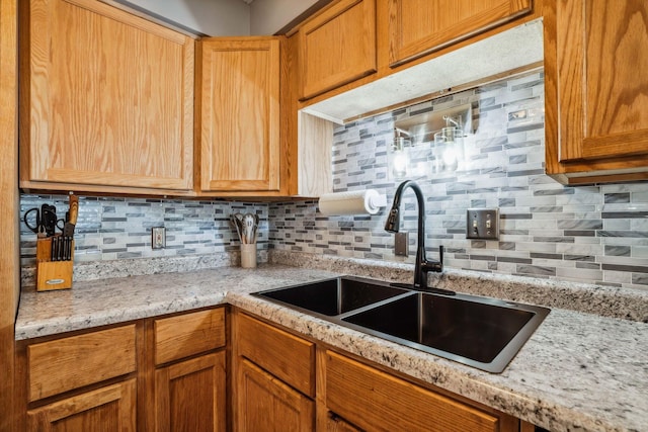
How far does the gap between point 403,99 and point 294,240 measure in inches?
39.8

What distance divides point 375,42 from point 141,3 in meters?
1.12

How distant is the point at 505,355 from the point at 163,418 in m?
1.12

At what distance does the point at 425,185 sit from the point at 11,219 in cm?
143

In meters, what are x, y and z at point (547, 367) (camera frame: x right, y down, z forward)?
(0.42, 0.29, 0.61)

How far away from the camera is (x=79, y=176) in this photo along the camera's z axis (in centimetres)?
125

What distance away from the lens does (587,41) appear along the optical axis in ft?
2.36

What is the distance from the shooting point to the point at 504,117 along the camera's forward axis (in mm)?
1148

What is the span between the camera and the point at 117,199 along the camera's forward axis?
62.2 inches

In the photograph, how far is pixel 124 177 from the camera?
135 centimetres

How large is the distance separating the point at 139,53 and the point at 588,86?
5.22 ft

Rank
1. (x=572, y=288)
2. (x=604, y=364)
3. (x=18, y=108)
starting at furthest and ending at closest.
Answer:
(x=18, y=108) > (x=572, y=288) > (x=604, y=364)

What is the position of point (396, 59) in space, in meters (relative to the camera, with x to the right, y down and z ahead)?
(0.25, -0.54, 1.12)

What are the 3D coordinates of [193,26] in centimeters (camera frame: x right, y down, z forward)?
(-67, -98, 167)

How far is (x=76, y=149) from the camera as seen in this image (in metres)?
1.25

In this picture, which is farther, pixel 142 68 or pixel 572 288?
pixel 142 68

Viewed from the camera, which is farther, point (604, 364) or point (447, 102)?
point (447, 102)

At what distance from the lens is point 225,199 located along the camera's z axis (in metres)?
1.94

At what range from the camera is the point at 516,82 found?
1118 mm

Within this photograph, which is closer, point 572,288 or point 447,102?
point 572,288

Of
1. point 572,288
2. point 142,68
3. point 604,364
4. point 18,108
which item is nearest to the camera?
point 604,364

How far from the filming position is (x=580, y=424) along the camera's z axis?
0.47 metres

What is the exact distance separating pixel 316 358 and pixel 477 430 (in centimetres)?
43
